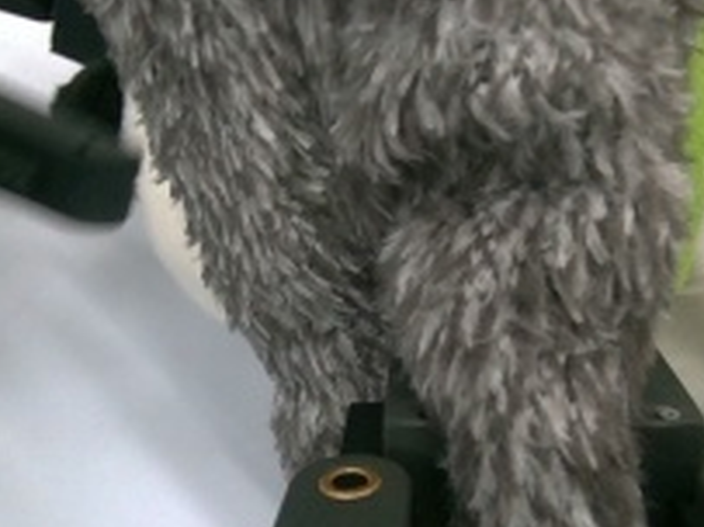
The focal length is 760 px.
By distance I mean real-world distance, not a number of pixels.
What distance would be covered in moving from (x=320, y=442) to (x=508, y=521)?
4.5 centimetres

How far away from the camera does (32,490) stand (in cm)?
23.0

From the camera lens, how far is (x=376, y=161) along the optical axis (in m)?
0.086

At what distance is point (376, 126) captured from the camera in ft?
0.277

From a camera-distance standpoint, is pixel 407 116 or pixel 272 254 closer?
pixel 407 116

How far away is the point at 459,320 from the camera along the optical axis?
78mm

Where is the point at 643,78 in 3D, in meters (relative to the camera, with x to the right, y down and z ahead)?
(0.029, -0.018, 0.073)

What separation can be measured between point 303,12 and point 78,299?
196 mm

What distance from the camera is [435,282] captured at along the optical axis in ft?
0.265

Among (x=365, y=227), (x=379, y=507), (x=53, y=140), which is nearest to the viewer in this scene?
(x=379, y=507)

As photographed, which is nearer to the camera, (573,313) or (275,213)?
(573,313)

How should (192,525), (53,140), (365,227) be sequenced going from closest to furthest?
(365,227) → (53,140) → (192,525)

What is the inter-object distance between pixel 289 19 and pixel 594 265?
0.157 ft

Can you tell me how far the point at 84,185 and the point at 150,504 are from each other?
0.318 feet

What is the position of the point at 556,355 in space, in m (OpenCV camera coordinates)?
(0.021, 0.009, 0.073)

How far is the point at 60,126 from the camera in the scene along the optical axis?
171 millimetres

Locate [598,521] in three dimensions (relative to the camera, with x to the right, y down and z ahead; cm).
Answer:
(2.4, 2.5, 6.9)

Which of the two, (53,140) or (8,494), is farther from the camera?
(8,494)

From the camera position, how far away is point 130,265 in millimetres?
268

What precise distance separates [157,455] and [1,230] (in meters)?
0.116

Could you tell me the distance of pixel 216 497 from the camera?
0.215m

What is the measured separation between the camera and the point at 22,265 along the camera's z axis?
280 mm
